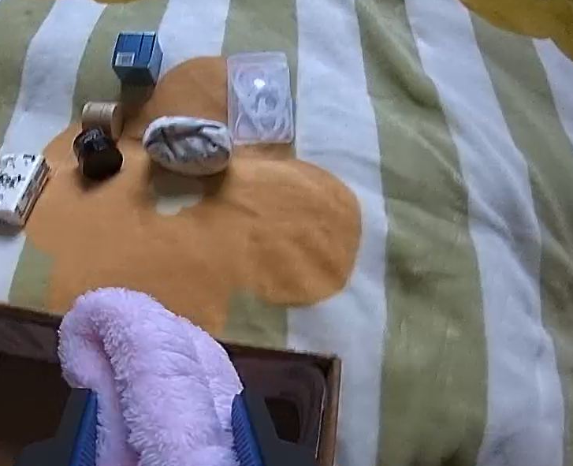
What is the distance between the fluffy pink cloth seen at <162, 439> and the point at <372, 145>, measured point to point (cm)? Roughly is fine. 33 centimeters
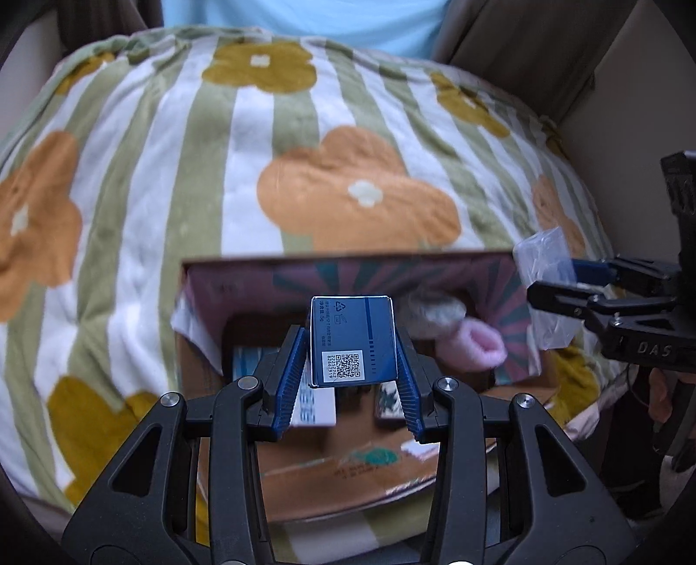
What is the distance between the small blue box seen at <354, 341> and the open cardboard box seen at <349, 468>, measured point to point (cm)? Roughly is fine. 14 centimeters
